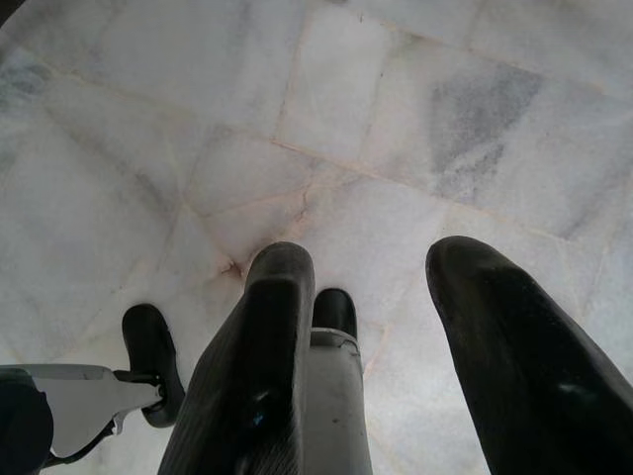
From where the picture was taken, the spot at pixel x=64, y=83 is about 68.7 centimeters away.
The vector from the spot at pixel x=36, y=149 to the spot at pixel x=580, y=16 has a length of 94.3 centimeters.
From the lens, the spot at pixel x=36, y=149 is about 68.0 centimeters away.
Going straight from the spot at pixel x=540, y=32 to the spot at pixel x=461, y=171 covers 27.0 centimeters.
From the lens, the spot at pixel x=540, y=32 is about 65.1 centimeters away.
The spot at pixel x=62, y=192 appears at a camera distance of 67.2 centimeters.
